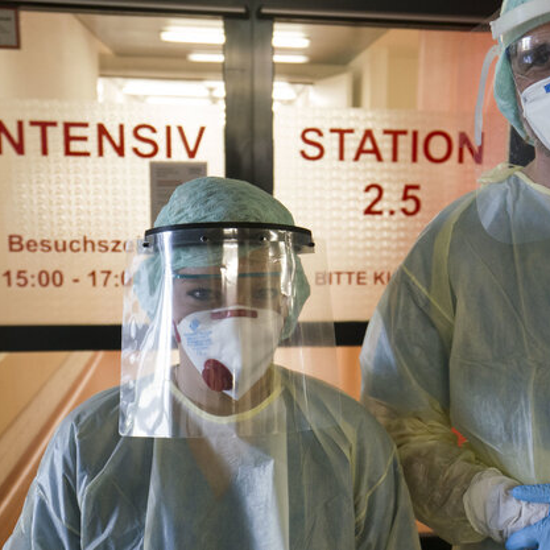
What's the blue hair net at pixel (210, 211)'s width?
roughly 213 mm
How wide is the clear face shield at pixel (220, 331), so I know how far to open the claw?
roughly 263 mm
